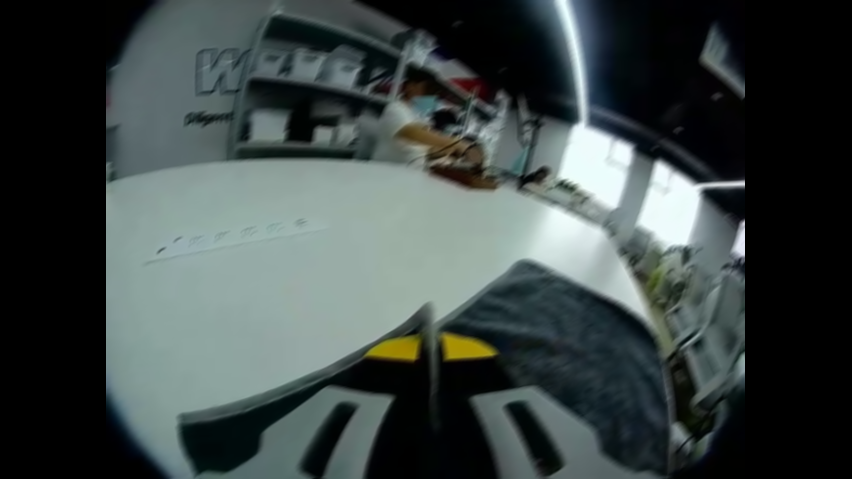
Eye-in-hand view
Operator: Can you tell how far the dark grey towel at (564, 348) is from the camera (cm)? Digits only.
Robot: 19.6
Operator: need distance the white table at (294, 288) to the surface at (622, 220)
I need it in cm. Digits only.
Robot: 603.3
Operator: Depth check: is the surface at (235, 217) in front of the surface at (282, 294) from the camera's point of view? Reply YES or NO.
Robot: NO.
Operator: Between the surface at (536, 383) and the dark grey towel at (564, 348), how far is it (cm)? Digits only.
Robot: 7.2
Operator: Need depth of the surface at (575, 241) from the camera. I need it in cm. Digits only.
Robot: 68.5
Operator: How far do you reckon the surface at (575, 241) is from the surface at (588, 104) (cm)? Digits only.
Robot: 502.2
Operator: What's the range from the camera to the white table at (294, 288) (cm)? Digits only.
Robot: 19.7
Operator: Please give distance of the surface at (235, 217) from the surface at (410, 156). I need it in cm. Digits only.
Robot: 116.5
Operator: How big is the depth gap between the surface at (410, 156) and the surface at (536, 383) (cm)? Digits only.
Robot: 116.8
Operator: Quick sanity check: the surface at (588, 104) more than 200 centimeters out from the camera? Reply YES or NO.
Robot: YES.
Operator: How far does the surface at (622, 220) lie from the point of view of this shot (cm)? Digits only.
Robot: 390.4
